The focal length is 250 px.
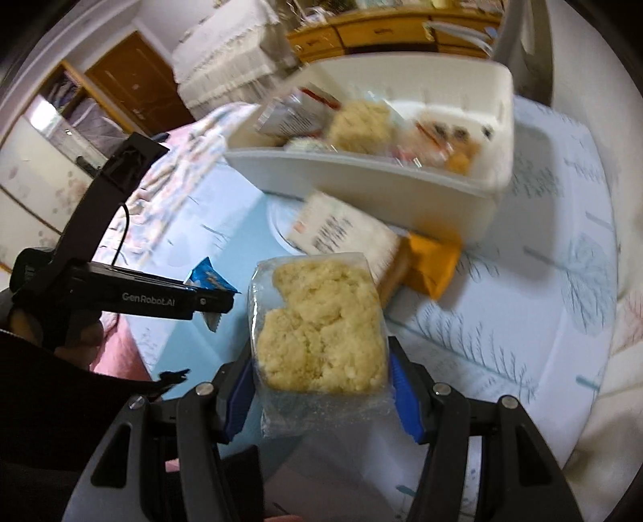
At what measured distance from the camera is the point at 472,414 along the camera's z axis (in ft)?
0.211

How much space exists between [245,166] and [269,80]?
1465mm

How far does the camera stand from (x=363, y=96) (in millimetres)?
327

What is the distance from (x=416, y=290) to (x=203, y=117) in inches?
104.09

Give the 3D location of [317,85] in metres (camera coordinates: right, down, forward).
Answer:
(-0.009, -0.325, 0.325)

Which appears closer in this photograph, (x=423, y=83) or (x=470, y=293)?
(x=470, y=293)

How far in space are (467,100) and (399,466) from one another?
1.388ft

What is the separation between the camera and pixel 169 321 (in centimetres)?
30.1

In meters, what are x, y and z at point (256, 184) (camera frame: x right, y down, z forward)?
(-0.089, -0.126, 0.309)

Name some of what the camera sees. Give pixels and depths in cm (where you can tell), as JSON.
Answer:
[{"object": "beige cracker pack", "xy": [345, 233], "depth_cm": 20.0}, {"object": "wooden dresser", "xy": [382, 31]}, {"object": "white bin", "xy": [361, 188], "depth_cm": 19.5}, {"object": "orange packet", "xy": [430, 261], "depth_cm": 17.8}]

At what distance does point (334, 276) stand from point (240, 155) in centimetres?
20.8

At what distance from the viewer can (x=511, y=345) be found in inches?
5.66

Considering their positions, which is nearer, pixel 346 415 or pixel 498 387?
pixel 346 415

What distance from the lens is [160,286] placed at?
0.158 m

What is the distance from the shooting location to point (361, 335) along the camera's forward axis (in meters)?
0.102

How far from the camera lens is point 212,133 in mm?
862

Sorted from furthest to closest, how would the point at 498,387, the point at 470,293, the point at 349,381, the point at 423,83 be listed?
the point at 423,83
the point at 470,293
the point at 498,387
the point at 349,381

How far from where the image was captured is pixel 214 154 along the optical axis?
0.744 metres
